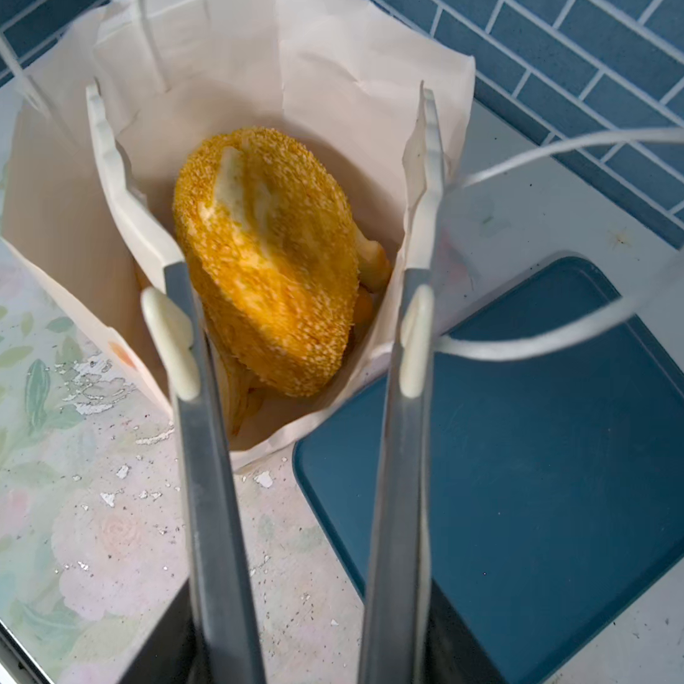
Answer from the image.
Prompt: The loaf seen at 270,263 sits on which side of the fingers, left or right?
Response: Left.

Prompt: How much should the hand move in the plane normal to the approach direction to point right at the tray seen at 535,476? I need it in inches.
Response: Right by 8.8 in and down by 7.5 in.

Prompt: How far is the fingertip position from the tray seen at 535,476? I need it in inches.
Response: 15.0 in.

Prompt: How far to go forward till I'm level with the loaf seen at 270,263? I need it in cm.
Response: 11.8 cm.

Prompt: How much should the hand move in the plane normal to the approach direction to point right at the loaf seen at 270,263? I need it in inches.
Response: Left by 0.4 in and up by 1.4 in.

